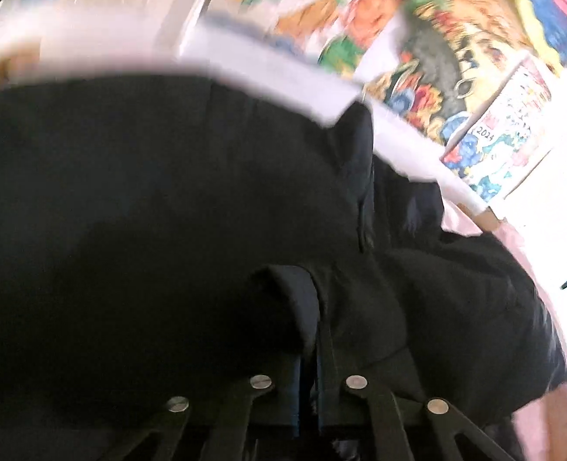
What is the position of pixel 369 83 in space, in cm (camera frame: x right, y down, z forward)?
(13.8, -25.2, 38.4)

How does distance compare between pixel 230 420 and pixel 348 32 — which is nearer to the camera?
pixel 230 420

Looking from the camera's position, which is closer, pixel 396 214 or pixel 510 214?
pixel 396 214

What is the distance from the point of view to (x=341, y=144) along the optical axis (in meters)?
0.263

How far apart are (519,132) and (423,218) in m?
0.469

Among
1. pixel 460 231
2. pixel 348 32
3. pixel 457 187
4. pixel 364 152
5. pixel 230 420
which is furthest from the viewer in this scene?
pixel 457 187

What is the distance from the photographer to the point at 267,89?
1.259 ft

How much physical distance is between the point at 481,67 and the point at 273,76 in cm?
39.2

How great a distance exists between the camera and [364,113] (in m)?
0.269

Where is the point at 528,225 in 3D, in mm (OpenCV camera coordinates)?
(921, -51, 690)

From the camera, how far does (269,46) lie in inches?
12.83

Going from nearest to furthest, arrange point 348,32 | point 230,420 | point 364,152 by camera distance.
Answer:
point 230,420 < point 364,152 < point 348,32

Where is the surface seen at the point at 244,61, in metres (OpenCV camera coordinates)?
(-0.064, -0.257, 0.344)

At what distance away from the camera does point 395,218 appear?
0.290 metres

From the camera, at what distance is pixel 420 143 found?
473mm

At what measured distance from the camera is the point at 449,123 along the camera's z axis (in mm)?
435

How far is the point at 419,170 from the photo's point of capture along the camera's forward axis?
52.1 cm

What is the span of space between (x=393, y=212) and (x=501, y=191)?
0.572m

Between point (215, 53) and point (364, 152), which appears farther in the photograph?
point (215, 53)

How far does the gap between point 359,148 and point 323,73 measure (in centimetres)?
19.7

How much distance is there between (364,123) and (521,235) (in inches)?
20.40

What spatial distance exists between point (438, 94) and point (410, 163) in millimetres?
167

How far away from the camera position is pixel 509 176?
52.8cm
